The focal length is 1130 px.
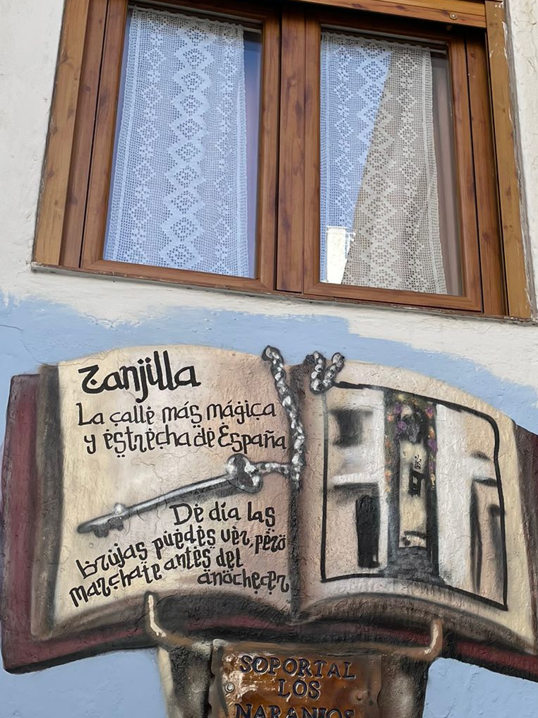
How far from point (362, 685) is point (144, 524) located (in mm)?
710

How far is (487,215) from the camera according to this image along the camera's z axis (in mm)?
3783

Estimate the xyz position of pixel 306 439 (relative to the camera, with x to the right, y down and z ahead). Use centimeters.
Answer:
(10, 23, 316)

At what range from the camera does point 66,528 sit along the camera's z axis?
297 centimetres

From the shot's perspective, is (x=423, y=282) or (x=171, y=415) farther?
(x=423, y=282)

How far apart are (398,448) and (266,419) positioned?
39 cm

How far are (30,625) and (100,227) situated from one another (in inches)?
50.0

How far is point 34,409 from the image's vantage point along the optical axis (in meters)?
3.10

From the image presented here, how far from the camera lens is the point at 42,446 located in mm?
3055

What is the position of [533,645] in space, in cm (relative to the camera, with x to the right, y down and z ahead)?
(72, 78, 305)

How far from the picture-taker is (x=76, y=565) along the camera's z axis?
293cm

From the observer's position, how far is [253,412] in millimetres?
3170

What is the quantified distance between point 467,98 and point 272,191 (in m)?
0.85

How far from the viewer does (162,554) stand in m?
2.96

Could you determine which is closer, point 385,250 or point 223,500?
point 223,500

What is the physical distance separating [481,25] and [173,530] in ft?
7.30

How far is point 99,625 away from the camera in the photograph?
9.43 ft

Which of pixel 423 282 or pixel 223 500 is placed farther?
pixel 423 282

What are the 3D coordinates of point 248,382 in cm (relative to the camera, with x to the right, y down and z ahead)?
(-6, 7, 321)

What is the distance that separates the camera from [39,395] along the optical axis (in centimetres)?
312

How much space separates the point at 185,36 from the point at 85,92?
48 cm
